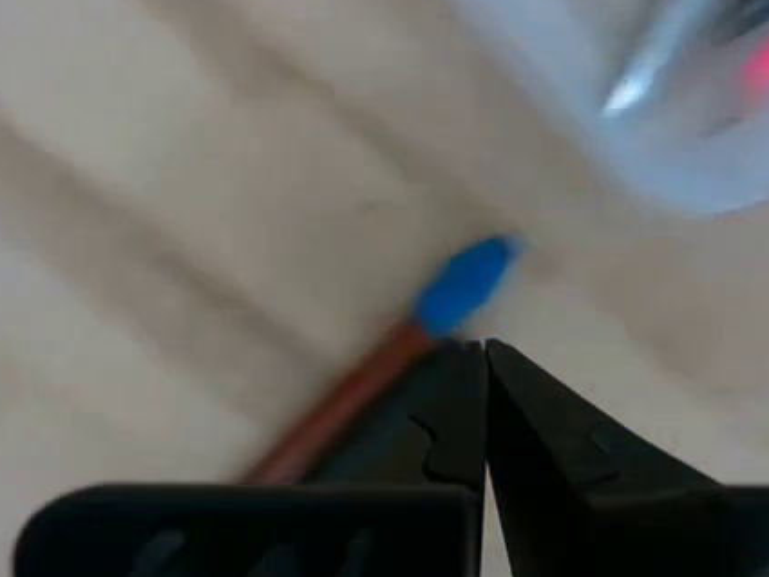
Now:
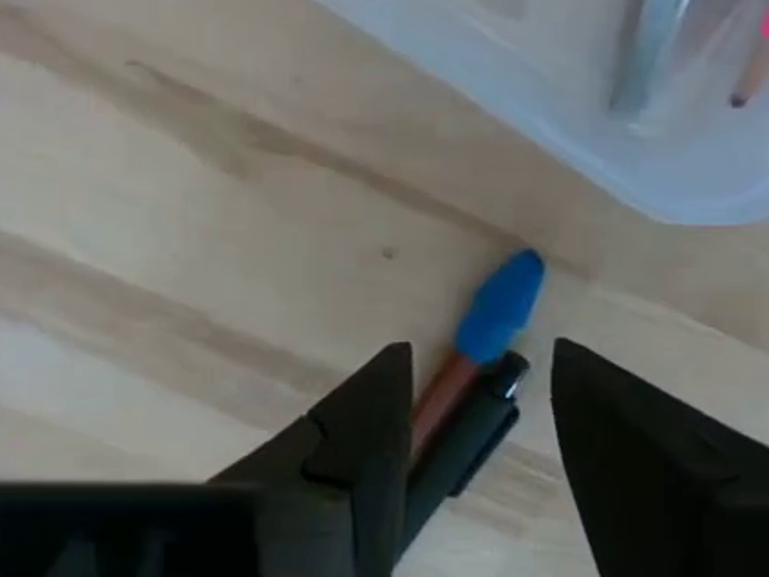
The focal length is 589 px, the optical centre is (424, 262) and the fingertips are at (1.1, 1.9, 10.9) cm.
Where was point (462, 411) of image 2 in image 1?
[402, 385]
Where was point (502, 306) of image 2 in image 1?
[465, 286]
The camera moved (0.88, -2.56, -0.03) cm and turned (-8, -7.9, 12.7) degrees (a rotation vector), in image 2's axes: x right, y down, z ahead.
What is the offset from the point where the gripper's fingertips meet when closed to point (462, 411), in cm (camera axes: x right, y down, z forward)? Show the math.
Same point in image 1: (402, 385)
Lens distortion: small
Corrected for the turn = (402, 385) rotated by (8, 7.9, -12.7) degrees = (501, 295)
Shift in y = 295 - 411 = -116 px
Pixels from centre = 295 - 262 = 33 px
Depth = (focal length * move down - pixels from centre * move ahead) / shift = (589 * (-2.56) - 33 * (-0.03)) / (-116) = (-1507.84 - (-0.99)) / (-116) = -1506.85 / (-116) = 13.0 cm
Right of the camera = (x - centre x) * depth / focal length = (462 - 424) * 13.0 / 589 = 0.8 cm
Down from the camera = (y - centre y) * depth / focal length = (411 - 262) * 13.0 / 589 = 3.3 cm
Offset = (right, down, depth) - fingertips = (0.8, 3.3, 13.0) - (1.1, 1.9, 10.9) = (-0.3, 1.4, 2.1) cm
Between the fingers? no
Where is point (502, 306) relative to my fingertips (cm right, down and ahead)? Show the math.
Same point in image 1: (465, 286)
Lens distortion: small
Corrected for the turn = (465, 286) rotated by (8, 7.9, -12.7) degrees = (543, 185)
Shift in y = 185 - 306 = -121 px
Pixels from centre = 185 - 262 = -77 px
Depth = (focal length * move down - pixels from centre * move ahead) / shift = (589 * (-2.56) - (-77) * (-0.03)) / (-121) = (-1507.84 - 2.31) / (-121) = -1510.15 / (-121) = 12.5 cm
Right of the camera = (x - centre x) * depth / focal length = (502 - 424) * 12.5 / 589 = 1.7 cm
Down from the camera = (y - centre y) * depth / focal length = (306 - 262) * 12.5 / 589 = 0.9 cm
Offset = (right, down, depth) - fingertips = (1.7, 0.9, 12.5) - (1.1, 1.9, 10.9) = (0.6, -1.0, 1.6) cm
Between the fingers? no
